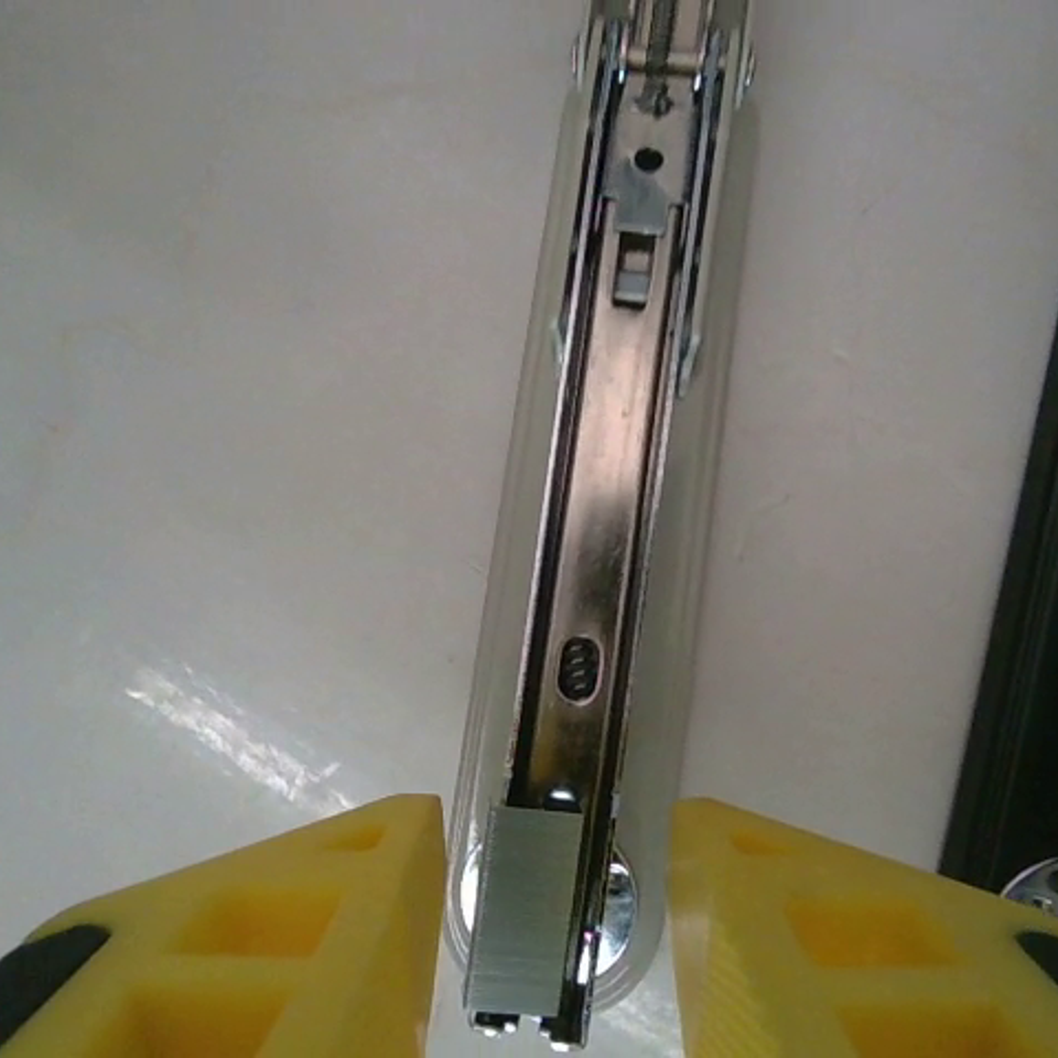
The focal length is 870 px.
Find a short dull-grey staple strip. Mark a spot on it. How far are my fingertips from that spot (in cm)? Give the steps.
Where the fingertips would meet: at (556, 838), depth ≈ 9.4 cm
Short dull-grey staple strip: at (532, 937), depth ≈ 11.2 cm
Ahead = object depth − fingertip depth = 11.2 − 9.4 = 1.8 cm
Right of the fingertips ≈ -0.3 cm
Down from the fingertips ≈ 2.0 cm
Straight-line distance = √(ahead² + right² + down²) = √(1.8² + (-0.3)² + 2.0²) = 2.7 cm
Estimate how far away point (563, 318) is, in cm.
12.0
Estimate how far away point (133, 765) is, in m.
0.156
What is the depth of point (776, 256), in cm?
14.4
